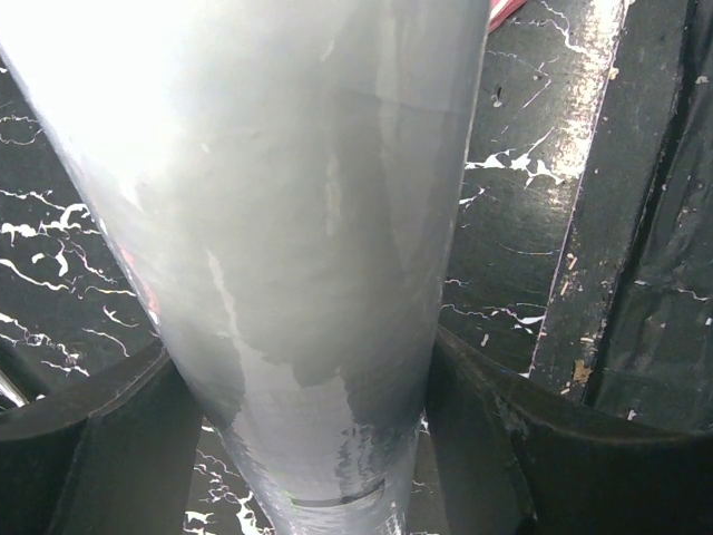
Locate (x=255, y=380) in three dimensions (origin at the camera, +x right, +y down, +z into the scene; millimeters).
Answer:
(-18, 20, 83)

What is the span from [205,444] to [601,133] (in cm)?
30.1

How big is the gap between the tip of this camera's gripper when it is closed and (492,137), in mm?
156

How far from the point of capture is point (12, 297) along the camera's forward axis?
32.8cm

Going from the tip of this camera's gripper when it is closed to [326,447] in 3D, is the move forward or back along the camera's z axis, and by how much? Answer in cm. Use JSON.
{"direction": "back", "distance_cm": 4.5}

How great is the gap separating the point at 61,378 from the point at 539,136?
0.349 m

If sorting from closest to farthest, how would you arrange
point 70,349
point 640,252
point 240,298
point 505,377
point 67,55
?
point 67,55 → point 240,298 → point 505,377 → point 640,252 → point 70,349

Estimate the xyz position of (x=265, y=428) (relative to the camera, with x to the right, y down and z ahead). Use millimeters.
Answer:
(-19, 33, 97)

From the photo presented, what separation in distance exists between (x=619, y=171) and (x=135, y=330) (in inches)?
11.83

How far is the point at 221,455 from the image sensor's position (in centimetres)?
32.2

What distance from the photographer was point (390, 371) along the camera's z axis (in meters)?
0.092

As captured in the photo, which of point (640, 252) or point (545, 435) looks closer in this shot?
point (545, 435)

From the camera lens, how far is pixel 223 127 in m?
0.051

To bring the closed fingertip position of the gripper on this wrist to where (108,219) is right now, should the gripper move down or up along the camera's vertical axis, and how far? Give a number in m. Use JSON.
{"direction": "up", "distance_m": 0.026}

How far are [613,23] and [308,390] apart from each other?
237 millimetres

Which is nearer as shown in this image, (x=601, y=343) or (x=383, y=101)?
(x=383, y=101)

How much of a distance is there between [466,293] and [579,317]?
61 millimetres

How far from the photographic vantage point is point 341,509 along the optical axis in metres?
0.134

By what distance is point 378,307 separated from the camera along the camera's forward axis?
3.01 inches

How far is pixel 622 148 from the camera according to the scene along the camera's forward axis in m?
0.247

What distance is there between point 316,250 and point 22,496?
0.046 metres

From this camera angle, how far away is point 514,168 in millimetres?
252

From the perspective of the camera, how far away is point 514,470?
7.8cm

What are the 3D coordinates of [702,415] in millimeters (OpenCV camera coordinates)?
(180, 77, 261)

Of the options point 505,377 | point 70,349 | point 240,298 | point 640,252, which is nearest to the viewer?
point 240,298

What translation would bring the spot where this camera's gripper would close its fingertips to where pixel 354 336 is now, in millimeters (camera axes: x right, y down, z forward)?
(13, -8, -70)
